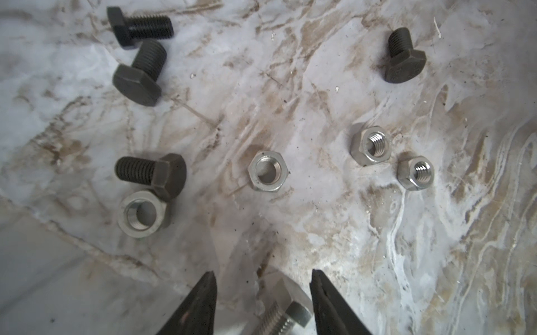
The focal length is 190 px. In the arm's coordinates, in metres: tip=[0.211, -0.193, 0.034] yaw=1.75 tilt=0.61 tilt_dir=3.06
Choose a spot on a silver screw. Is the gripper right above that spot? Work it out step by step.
Silver screw: at (290, 317)
Going straight down, the gripper lands at: (258, 263)
Error right in the picture ≈ 0.015 m
Error up in the picture ≈ -0.021 m
Picture right, in the arm's axes = (cos(yaw), sin(yaw)) = (cos(1.75), sin(1.75)) = (-0.178, 0.984)
Picture up, in the arm's axes = (-sin(yaw), cos(yaw)) = (-0.984, -0.178)
Move = error right × picture right + error up × picture up = 0.015 × (-0.178, 0.984) + (-0.021) × (-0.984, -0.178) = (0.018, 0.018) m
Target = tip + move = (0.211, -0.193) + (0.018, 0.018) = (0.229, -0.175) m
Distance to move = √(0.018² + 0.018²) = 0.025 m
Lined up (within 0.02 m)? 0.025 ≥ 0.02, so no
